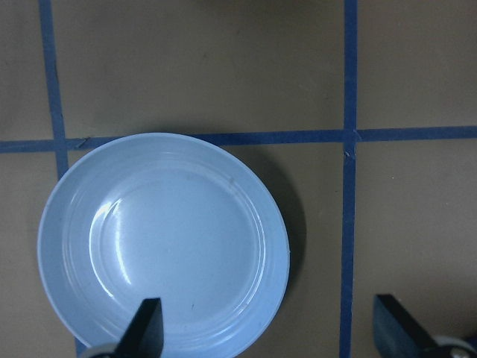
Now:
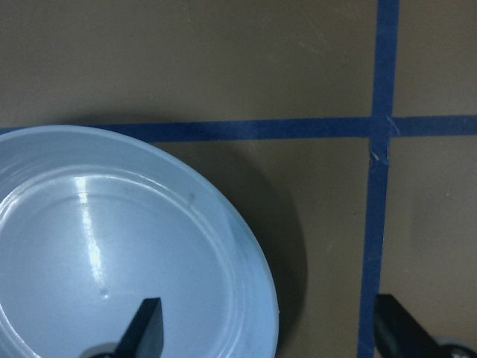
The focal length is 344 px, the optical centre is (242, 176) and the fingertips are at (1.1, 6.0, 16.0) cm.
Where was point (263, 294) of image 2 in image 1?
[279, 245]
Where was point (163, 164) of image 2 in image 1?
[217, 157]
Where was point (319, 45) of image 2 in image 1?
[311, 87]
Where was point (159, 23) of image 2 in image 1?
[214, 73]
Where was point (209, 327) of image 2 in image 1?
[240, 273]
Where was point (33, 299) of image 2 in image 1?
[119, 256]
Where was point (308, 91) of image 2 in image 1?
[305, 114]
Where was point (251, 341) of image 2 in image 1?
[270, 280]
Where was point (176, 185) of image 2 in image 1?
[223, 171]
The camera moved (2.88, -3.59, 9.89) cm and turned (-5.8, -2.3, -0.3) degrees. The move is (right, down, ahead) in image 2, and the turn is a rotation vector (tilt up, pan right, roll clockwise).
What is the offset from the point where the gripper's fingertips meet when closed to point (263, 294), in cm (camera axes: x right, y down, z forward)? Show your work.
In image 1: (279, 245)
Lens distortion: small
Corrected for the turn = (279, 245) rotated by (5.8, 2.3, 0.3) degrees = (292, 210)
Shift in y = 210 - 294 = -84 px
Pixels from centre = 210 - 176 = 34 px
Depth = (focal length * move down - pixels from centre * move ahead) / shift = (344 * (-3.59) - 34 * 9.89) / (-84) = (-1234.96 - 336.26) / (-84) = -1571.22 / (-84) = 18.7 cm
Right of the camera = (x - centre x) * depth / focal length = (263 - 242) * 18.7 / 344 = 1.1 cm
Down from the camera = (y - centre y) * depth / focal length = (294 - 176) * 18.7 / 344 = 6.4 cm
Offset = (right, down, depth) - fingertips = (1.1, 6.4, 18.7) - (1.1, 6.0, 16.0) = (0.0, 0.4, 2.7) cm
Is that point where the fingertips would close? no
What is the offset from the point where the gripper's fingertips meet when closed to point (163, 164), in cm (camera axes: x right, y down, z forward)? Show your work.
In image 1: (217, 157)
Lens distortion: small
Corrected for the turn = (217, 157) rotated by (5.8, 2.3, 0.3) degrees = (231, 122)
Shift in x = 231 - 163 = 68 px
Pixels from centre = 231 - 242 = -11 px
Depth = (focal length * move right - pixels from centre * move ahead) / shift = (344 * 2.88 - (-11) * 9.89) / 68 = (990.72 - (-108.79)) / 68 = 1099.51 / 68 = 16.2 cm
Right of the camera = (x - centre x) * depth / focal length = (163 - 242) * 16.2 / 344 = -3.7 cm
Down from the camera = (y - centre y) * depth / focal length = (164 - 176) * 16.2 / 344 = -0.6 cm
Offset = (right, down, depth) - fingertips = (-3.7, -0.6, 16.2) - (1.1, 6.0, 16.0) = (-4.8, -6.6, 0.2) cm
Is that point where the fingertips would close? no
